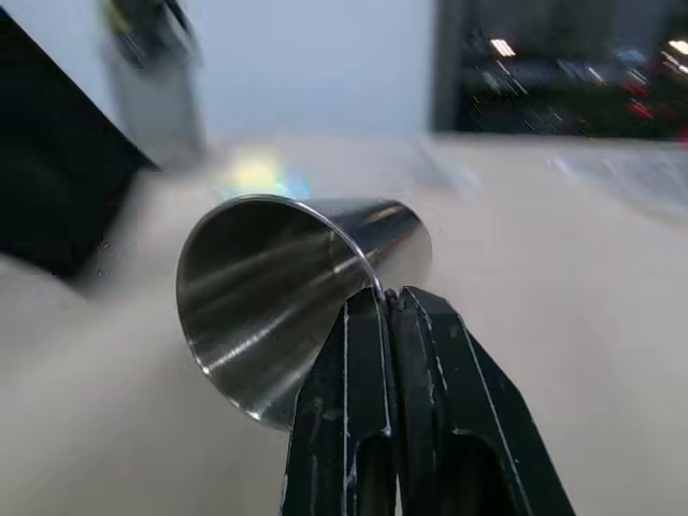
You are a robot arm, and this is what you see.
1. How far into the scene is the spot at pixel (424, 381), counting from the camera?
7cm
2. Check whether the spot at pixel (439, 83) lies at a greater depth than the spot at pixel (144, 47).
yes
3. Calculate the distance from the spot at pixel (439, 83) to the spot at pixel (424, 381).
85cm
